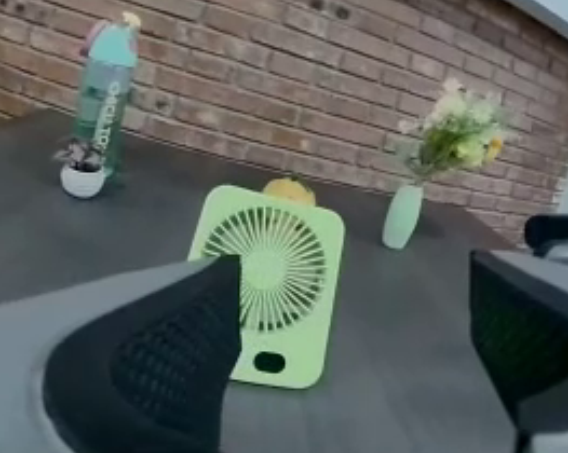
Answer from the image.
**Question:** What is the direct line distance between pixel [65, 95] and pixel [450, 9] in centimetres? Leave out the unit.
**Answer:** 105.7

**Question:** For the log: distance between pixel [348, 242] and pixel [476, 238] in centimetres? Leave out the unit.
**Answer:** 37.3

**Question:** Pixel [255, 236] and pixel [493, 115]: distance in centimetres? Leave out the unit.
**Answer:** 42.8

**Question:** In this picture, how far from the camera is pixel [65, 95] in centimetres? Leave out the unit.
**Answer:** 73.7

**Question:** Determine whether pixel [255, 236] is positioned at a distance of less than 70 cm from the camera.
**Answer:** Yes.

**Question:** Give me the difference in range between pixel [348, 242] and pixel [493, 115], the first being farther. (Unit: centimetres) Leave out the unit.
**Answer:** 16.1

